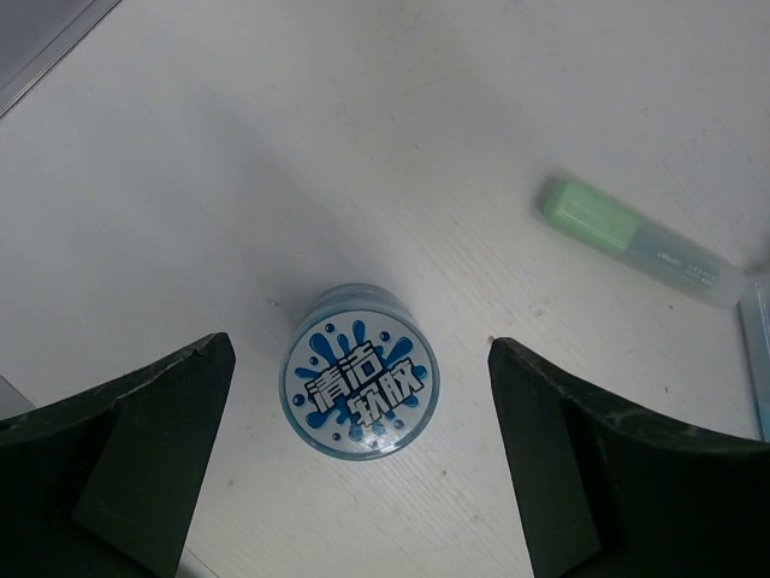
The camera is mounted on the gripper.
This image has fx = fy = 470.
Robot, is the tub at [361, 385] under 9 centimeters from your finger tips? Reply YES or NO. YES
